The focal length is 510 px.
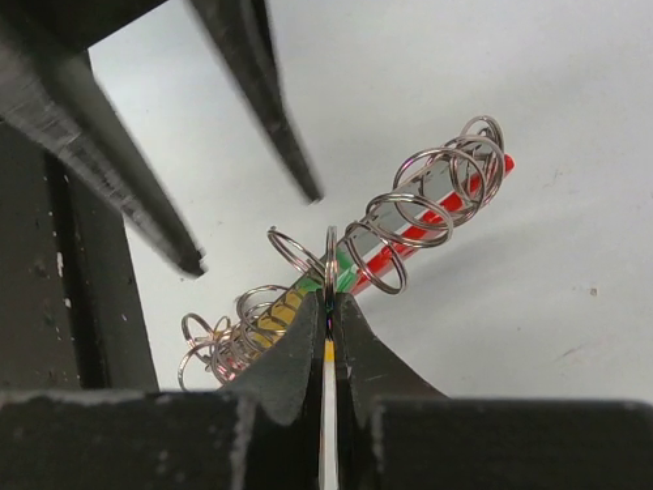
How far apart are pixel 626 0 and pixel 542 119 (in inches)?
4.03

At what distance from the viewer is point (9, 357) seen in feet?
0.979

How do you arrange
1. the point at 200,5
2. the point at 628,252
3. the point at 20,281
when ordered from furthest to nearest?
the point at 20,281 → the point at 628,252 → the point at 200,5

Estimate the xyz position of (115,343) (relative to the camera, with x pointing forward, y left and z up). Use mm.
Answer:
(308, 127, -59)

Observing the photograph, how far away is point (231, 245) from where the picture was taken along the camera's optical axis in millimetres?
306

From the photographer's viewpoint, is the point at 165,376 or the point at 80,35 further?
the point at 165,376

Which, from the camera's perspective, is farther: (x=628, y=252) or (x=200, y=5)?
(x=628, y=252)

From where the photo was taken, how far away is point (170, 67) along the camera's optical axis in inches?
13.47

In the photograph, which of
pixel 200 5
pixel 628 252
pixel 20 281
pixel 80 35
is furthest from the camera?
pixel 20 281

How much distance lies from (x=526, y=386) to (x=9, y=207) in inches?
12.90

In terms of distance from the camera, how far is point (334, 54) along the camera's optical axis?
1.094 feet

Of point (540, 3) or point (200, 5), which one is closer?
point (200, 5)

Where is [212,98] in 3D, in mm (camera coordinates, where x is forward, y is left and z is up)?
(333, 74, 95)

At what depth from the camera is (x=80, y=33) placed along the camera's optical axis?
155 millimetres

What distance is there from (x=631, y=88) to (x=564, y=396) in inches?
7.54

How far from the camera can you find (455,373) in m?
0.278

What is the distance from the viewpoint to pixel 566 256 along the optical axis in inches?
11.37

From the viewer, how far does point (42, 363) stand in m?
0.296

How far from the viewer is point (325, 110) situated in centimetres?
32.4

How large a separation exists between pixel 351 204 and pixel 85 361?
182 millimetres

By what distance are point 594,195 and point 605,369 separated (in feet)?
0.326

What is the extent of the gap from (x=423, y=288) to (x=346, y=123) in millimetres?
113

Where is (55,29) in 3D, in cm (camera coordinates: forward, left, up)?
(14.9, 7.9, 6.3)
